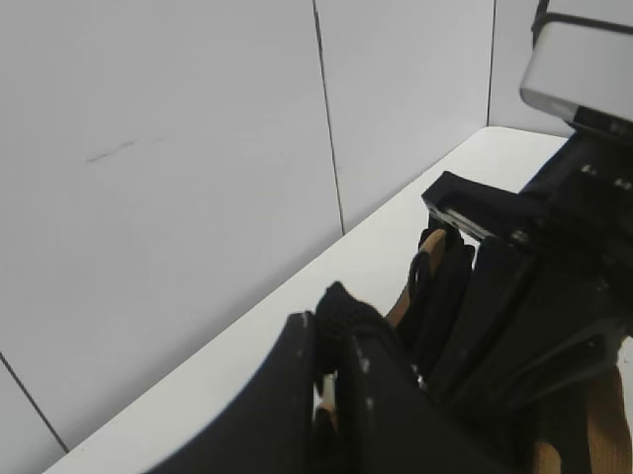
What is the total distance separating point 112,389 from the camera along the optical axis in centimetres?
46.2

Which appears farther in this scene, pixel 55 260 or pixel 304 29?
pixel 304 29

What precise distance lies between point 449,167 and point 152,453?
570mm

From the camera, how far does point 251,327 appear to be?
526 millimetres

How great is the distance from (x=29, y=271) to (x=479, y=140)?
0.700 m

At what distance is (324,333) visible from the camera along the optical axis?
10.6 cm

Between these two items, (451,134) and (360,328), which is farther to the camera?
(451,134)

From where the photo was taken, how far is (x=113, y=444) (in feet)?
1.404

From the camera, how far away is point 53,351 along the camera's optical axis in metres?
0.409

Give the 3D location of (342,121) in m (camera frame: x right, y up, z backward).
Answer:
(0.032, 0.121, -0.592)

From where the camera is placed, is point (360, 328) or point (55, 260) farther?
point (55, 260)

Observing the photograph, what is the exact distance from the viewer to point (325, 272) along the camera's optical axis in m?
0.591

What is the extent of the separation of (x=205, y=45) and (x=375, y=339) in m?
0.385

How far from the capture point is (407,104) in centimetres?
68.1

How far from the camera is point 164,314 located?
1.582 feet

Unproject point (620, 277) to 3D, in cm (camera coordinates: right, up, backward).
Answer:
(10.0, -1.9, -16.2)

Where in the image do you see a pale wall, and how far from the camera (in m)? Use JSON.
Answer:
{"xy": [199, 148], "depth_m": 0.455}

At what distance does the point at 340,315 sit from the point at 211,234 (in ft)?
1.305
